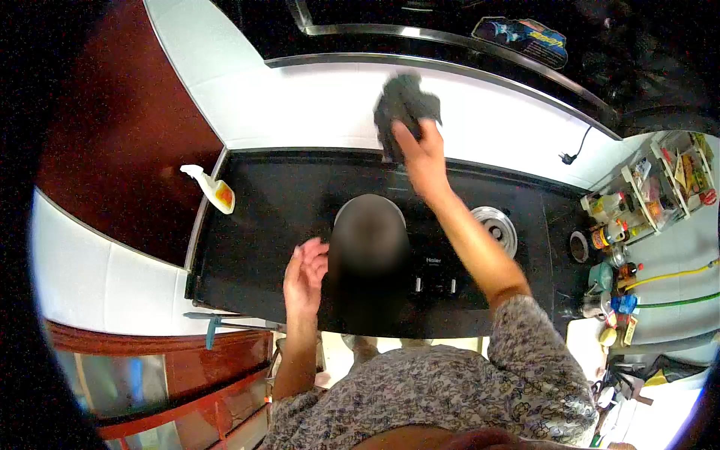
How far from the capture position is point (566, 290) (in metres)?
0.691

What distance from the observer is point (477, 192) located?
0.858 m

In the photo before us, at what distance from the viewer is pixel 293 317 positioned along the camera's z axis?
339mm

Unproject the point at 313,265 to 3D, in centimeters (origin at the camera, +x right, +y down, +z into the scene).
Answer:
(-13.7, 6.7, 41.6)

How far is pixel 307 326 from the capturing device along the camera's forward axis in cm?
34.5

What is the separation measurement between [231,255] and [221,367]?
525mm

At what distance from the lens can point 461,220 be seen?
1.028 ft

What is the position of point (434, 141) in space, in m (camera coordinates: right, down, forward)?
(0.062, -0.113, 0.276)

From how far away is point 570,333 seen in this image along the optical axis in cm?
60.7

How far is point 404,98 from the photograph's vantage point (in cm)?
27.1

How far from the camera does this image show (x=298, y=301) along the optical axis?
0.342 m

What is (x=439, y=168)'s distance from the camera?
294 millimetres

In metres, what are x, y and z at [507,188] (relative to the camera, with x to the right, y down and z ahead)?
(0.487, -0.167, 0.822)
